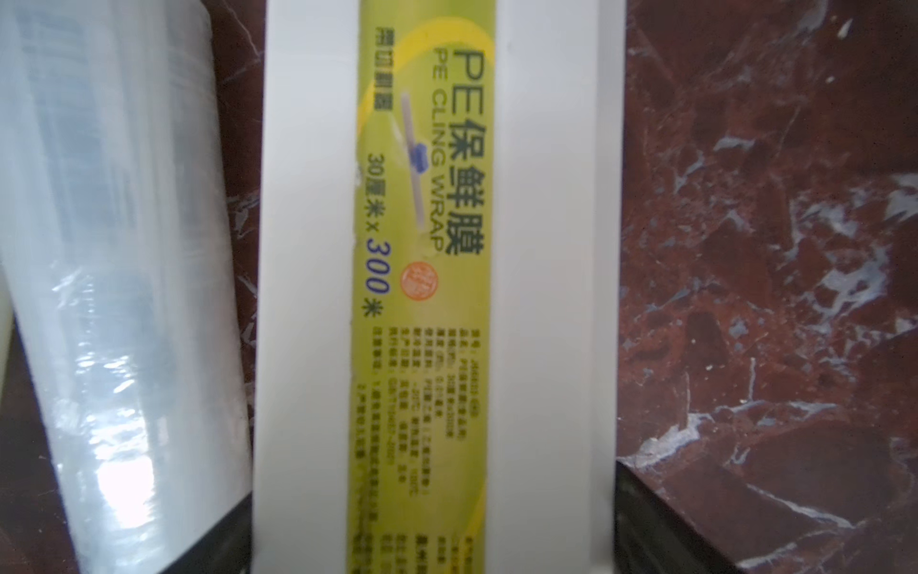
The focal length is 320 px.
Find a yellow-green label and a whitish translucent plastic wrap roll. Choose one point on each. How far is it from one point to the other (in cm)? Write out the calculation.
Yellow-green label: pixel (425, 112), depth: about 6.8 cm
Whitish translucent plastic wrap roll: pixel (116, 226), depth: about 10.1 cm
Offset across the image: about 10.0 cm
Depth offset = 10.1 - 6.8 = 3.3 cm
Total distance = sqrt(offset across the image^2 + depth offset^2) = sqrt(10.0^2 + 3.3^2) = 10.5 cm
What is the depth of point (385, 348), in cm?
6.8
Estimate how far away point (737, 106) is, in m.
0.128
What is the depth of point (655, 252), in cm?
14.1
